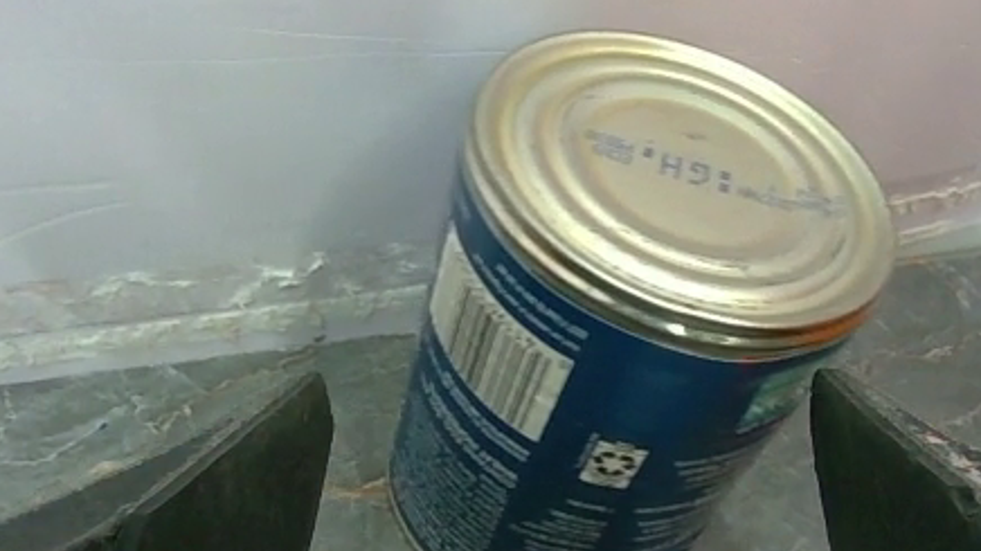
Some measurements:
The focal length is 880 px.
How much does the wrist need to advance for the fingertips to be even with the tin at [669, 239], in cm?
1.8 cm
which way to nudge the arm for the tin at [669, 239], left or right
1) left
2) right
2
